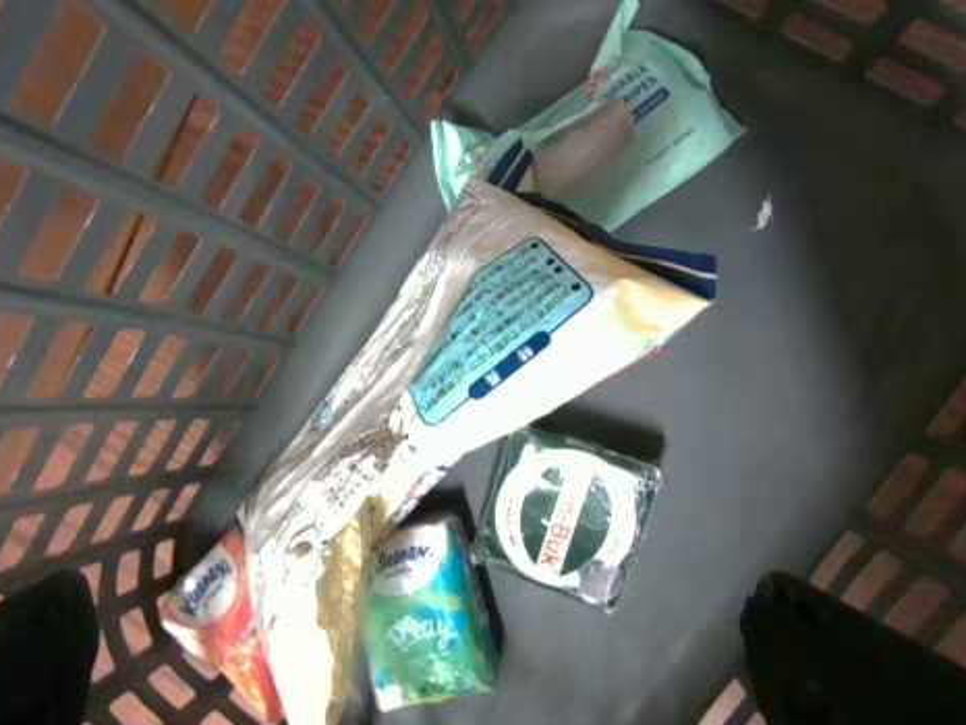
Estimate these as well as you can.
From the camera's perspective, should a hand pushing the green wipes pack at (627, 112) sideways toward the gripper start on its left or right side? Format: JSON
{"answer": "right"}

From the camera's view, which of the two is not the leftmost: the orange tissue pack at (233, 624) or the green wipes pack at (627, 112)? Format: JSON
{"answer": "the green wipes pack"}

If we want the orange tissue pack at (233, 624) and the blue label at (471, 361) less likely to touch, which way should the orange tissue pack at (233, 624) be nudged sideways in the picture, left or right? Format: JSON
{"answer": "left"}

